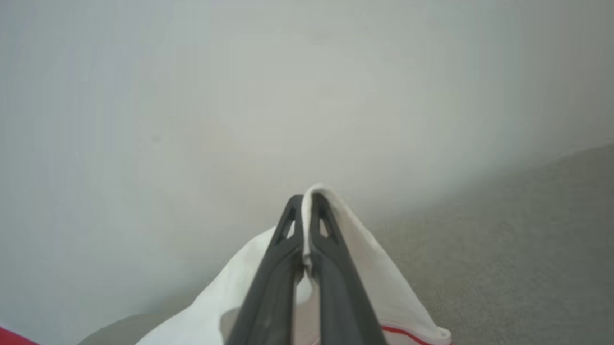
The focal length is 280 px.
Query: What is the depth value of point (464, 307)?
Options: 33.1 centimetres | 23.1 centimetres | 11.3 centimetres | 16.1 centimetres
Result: 23.1 centimetres
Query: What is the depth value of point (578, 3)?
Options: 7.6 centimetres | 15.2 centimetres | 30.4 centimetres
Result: 30.4 centimetres
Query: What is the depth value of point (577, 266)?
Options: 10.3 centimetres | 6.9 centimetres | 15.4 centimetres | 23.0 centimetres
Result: 23.0 centimetres
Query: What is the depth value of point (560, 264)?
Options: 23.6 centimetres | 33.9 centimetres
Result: 23.6 centimetres
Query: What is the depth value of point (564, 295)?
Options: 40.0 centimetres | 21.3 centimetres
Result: 21.3 centimetres
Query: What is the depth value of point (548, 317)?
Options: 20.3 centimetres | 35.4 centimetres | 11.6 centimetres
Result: 20.3 centimetres
